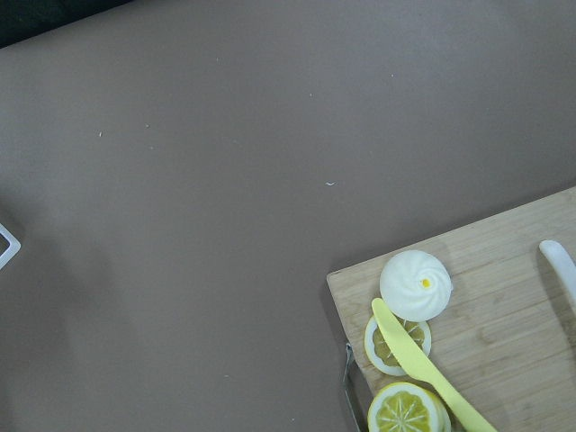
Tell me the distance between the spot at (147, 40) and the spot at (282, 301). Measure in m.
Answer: 0.301 metres or so.
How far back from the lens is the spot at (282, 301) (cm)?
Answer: 38.5 centimetres or so.
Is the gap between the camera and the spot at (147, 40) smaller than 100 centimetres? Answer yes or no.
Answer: Yes
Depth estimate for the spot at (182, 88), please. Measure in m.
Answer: 0.426 metres from the camera.
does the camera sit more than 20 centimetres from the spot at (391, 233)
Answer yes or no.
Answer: Yes
